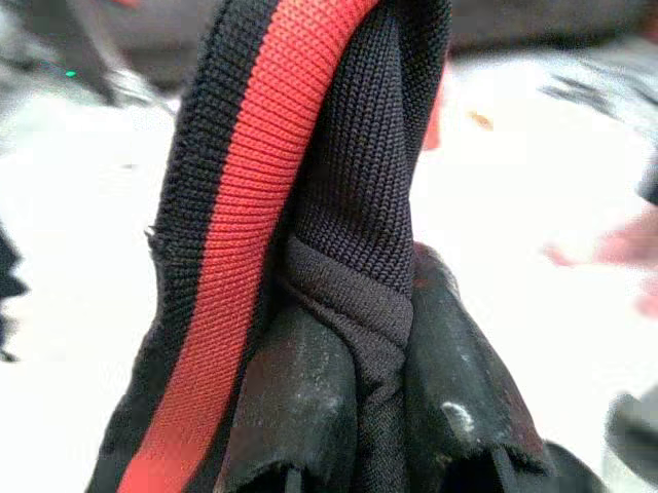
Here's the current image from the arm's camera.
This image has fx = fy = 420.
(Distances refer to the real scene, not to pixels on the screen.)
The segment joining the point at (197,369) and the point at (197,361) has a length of 0.2 cm.
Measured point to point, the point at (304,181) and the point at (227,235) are 1.6 cm apart.
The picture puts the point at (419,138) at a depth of 7.5 cm.
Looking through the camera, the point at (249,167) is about 6.1 cm away.
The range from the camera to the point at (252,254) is 6.8 cm.
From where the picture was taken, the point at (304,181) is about 6.9 cm away.
